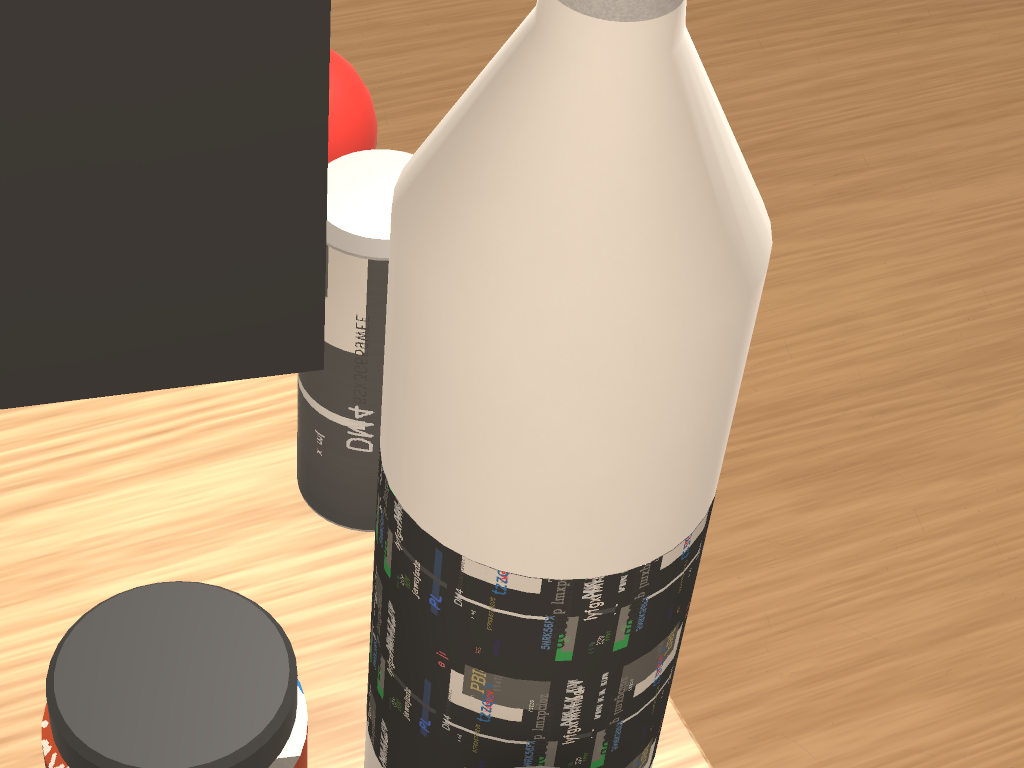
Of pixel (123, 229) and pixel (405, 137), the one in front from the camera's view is pixel (123, 229).
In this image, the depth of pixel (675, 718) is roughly 62 cm.
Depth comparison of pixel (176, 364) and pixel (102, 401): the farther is pixel (102, 401).
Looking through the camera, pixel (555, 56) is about 39 cm away.
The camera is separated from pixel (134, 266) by 53 cm.
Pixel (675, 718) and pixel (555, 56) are 29 cm apart.
